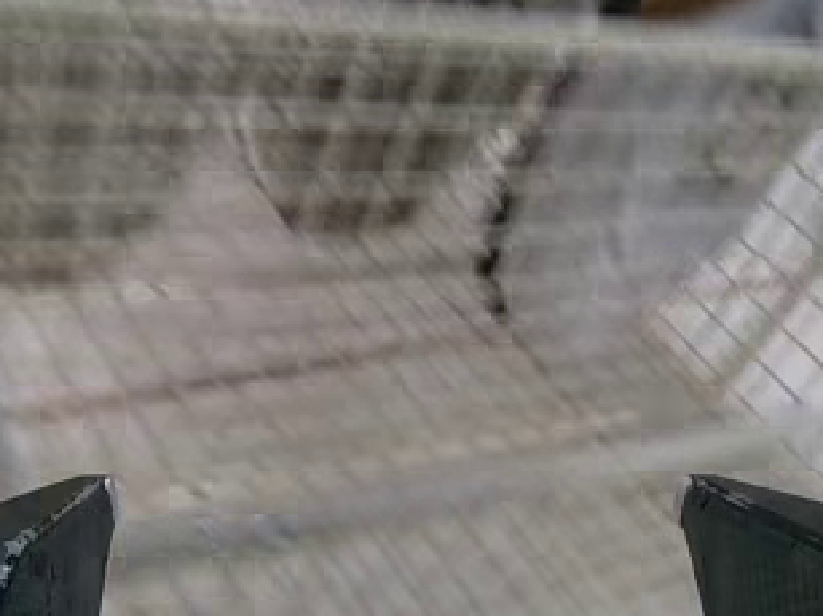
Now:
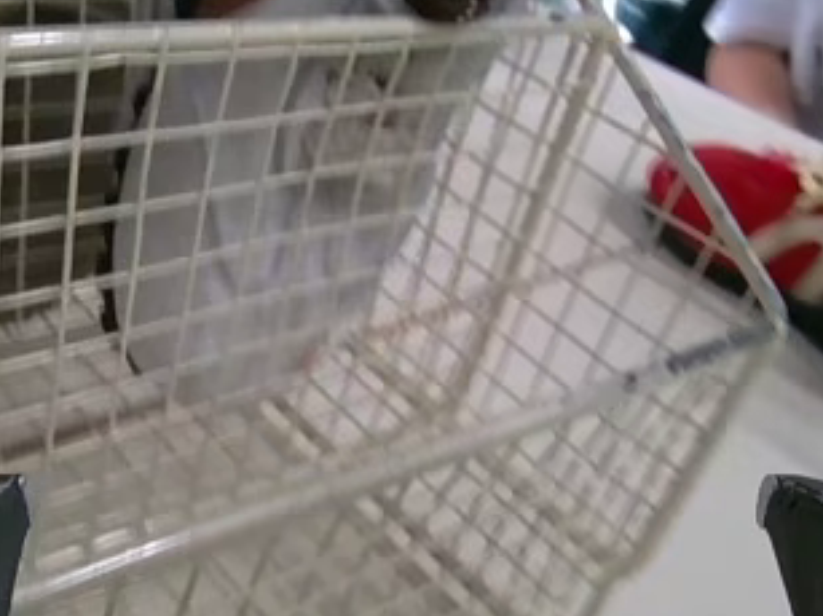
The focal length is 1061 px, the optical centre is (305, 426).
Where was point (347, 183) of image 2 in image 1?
[721, 179]
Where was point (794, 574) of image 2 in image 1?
on the gripper
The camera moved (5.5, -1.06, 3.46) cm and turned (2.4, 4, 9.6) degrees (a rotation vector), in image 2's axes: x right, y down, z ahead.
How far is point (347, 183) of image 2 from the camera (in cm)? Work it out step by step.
Match in image 1: (721, 179)
Lens distortion: small
Without the rotation = (721, 179) rotated by (-2.4, -4, -9.6) degrees = (593, 173)
Shift in x = 593 - 347 = 246 px
Pixels from centre = 593 - 305 = 288 px
Depth = (focal length * move right - pixels from centre * move ahead) / shift = (1061 * 5.5 - 288 * 3.46) / 246 = (5835.5 - 996.48) / 246 = 4839.02 / 246 = 19.7 cm
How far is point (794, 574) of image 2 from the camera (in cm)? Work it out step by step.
Match in image 1: it moves with the camera, so can't triangulate
Depth ≈ 9.7 cm
